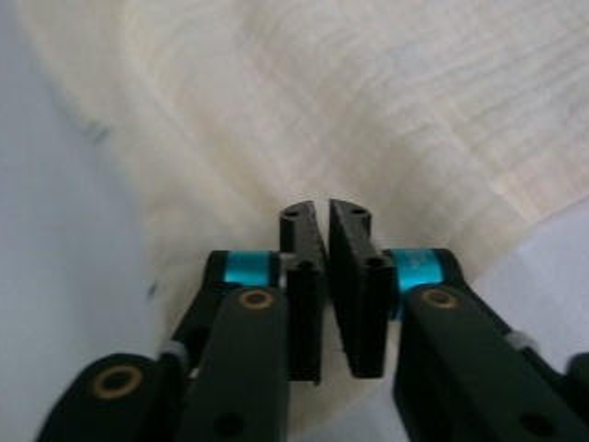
Q1. does the spot at pixel <370, 59> sit further than 0.2 m away from the lens
A1. No

Q2. does the cloth @ <350, 102> sit closer to the lens than the spot at pixel <277, 304> does
A2. No

Q3. What's the distance from my viewpoint to the spot at pixel <6, 205>?
A3. 0.121 m

